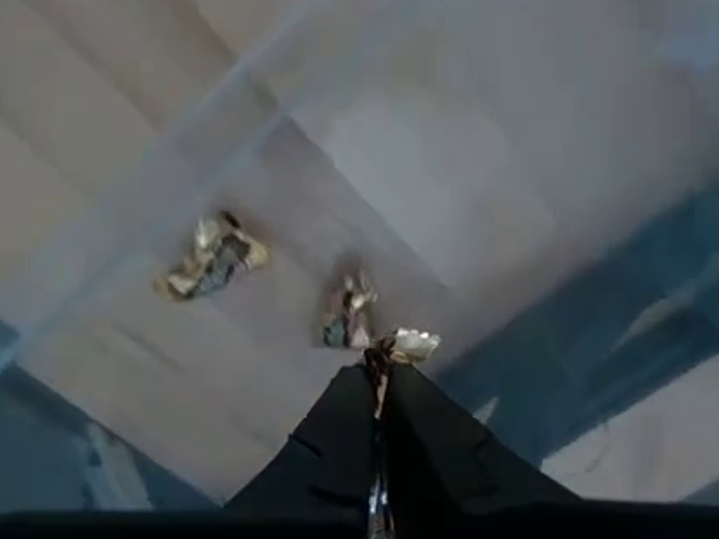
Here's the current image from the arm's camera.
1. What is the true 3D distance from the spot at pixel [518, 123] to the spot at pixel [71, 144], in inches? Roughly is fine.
8 in
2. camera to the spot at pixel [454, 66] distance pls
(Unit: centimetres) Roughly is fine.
Looks like 24 cm.
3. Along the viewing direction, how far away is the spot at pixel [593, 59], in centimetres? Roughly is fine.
It's 24 cm away.
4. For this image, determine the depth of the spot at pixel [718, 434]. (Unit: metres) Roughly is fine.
0.35 m from the camera.
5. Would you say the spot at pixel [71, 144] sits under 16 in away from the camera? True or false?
true
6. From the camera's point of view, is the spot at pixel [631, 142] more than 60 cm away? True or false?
false
